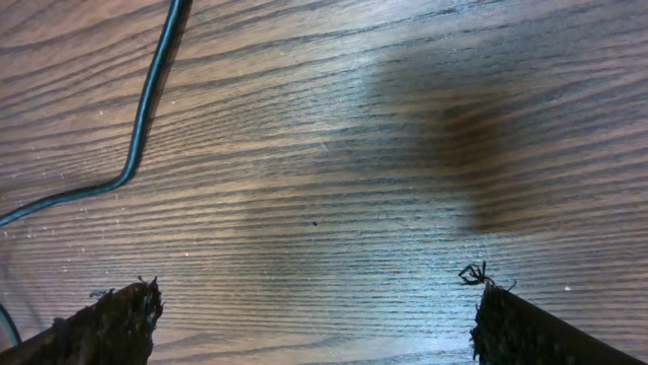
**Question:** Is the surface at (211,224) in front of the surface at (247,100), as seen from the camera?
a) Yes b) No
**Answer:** b)

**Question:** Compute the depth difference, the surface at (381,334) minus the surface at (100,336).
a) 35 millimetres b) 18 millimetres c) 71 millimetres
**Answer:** c)

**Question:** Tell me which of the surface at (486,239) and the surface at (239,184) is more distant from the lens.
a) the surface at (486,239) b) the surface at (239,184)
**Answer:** b)

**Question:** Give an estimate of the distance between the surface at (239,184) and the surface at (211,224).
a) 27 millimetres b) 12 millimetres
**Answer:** a)

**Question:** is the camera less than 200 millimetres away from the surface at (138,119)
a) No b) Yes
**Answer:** b)

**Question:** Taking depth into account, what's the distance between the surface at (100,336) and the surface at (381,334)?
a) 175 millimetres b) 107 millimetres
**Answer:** b)

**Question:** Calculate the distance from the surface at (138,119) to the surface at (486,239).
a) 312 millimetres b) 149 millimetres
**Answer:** b)

